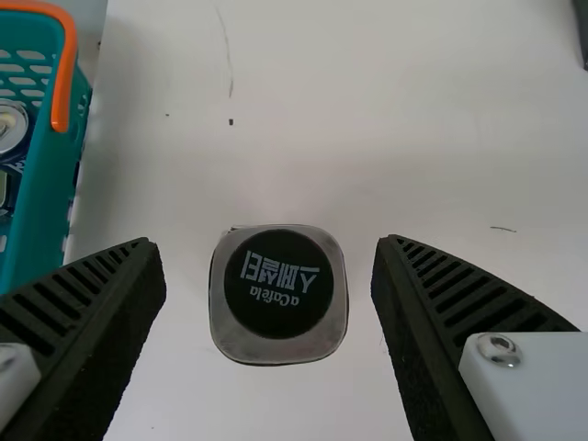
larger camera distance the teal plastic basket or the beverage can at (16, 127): the teal plastic basket
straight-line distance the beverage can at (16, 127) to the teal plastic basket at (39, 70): 3.7 inches
